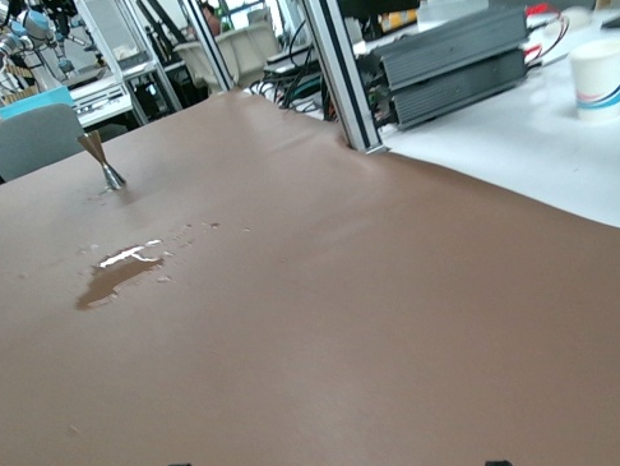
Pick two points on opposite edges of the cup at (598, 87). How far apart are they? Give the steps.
Physical size ≈ 9.5 cm
Edge pixels: (598, 41), (598, 120)
Size in the image = 120 − 41 = 79 px
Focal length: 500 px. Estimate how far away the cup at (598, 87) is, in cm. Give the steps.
Distance from the camera = focal length × physical size / size in the image = 500 × 9.5 / 79 = 60.1 cm
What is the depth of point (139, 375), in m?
0.453
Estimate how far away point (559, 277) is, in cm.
38.9
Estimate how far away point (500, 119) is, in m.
0.748
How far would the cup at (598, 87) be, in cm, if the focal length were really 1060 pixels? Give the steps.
Distance from the camera = focal length × physical size / size in the image = 1060 × 9.5 / 79 = 127.5 cm
